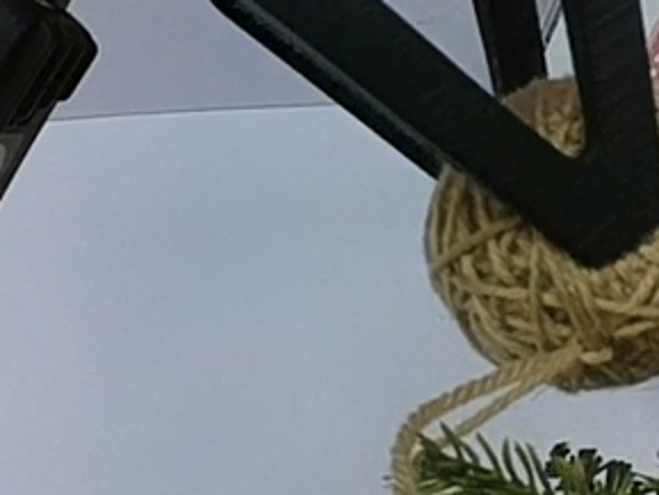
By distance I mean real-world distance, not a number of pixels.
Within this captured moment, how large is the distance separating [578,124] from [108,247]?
0.547m

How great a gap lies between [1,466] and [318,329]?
0.848 ft

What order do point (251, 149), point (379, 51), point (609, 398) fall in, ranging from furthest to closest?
point (251, 149) → point (609, 398) → point (379, 51)

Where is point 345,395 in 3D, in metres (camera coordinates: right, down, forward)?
(0.011, 0.109, 0.567)

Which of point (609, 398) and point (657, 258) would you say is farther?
point (609, 398)

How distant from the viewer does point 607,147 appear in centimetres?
10.4

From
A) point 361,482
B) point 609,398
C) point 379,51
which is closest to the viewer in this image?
point 379,51

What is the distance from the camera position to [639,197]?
0.106 m

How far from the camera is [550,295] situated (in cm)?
11.2

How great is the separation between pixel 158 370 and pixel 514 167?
1.598 feet

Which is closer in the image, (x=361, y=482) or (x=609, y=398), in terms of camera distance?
(x=361, y=482)

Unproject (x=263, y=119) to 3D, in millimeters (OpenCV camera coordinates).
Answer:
(-63, -120, 726)

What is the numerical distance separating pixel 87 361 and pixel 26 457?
0.086 meters

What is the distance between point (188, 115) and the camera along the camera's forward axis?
0.716m

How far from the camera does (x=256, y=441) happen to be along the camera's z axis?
53.5cm

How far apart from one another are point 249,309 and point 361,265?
102mm

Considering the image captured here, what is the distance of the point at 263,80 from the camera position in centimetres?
71.1

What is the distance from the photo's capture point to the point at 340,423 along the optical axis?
0.551 m

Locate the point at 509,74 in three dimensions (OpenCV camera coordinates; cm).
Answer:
(3.4, -3.2, 14.1)

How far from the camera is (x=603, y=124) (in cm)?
10.3

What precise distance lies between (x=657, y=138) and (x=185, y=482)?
1.527ft

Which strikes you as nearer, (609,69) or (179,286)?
(609,69)

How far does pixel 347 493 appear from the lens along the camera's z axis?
1.705 feet
